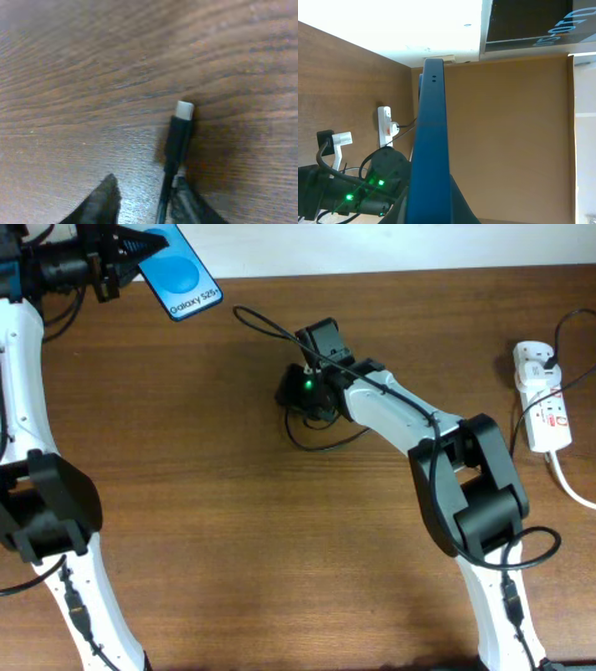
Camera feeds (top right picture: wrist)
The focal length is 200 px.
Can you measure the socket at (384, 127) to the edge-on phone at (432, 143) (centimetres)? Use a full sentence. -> The straight-line distance between the socket at (384, 127) and the edge-on phone at (432, 143) is 65.5 centimetres.
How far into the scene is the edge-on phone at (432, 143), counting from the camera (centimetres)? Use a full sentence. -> The distance from the camera to the edge-on phone at (432, 143) is 8.4 centimetres.
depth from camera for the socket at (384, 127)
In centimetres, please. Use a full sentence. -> The camera is separated from the socket at (384, 127) by 70.1 centimetres.
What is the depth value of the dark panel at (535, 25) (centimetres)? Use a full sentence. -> The distance between the lens and the dark panel at (535, 25) is 71.4 centimetres.
